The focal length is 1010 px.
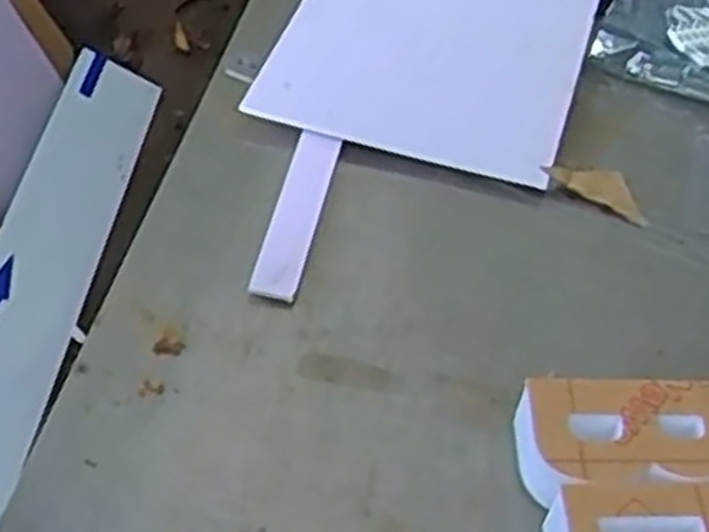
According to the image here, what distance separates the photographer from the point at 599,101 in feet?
2.536

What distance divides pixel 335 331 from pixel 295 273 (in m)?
0.046

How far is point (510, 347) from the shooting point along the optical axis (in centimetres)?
61.0

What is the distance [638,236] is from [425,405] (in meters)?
0.204

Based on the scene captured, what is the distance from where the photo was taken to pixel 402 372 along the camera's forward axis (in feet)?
1.928

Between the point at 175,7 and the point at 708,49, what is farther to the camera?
the point at 175,7

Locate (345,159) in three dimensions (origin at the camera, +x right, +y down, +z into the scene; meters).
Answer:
(-0.006, -0.074, 0.702)

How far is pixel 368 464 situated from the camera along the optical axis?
549mm

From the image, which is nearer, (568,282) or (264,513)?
(264,513)

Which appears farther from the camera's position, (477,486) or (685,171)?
(685,171)

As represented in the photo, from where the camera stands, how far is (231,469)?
54.0 centimetres

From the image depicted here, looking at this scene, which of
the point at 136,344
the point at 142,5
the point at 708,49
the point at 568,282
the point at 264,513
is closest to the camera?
the point at 264,513

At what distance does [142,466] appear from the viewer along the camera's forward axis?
1.765 feet

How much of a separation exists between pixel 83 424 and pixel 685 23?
1.825 feet

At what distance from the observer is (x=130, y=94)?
5.935 feet

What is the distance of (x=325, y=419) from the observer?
563 mm

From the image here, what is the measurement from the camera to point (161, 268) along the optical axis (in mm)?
620

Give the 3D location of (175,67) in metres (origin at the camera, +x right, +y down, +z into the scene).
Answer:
(-0.331, -0.368, 1.885)

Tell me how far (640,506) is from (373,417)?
154 millimetres

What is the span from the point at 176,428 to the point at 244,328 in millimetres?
75

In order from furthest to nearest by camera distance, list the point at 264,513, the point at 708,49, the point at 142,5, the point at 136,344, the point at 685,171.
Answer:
1. the point at 142,5
2. the point at 708,49
3. the point at 685,171
4. the point at 136,344
5. the point at 264,513

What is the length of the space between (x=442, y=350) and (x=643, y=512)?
0.157m

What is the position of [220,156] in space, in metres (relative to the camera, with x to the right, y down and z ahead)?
(-0.092, -0.075, 0.696)
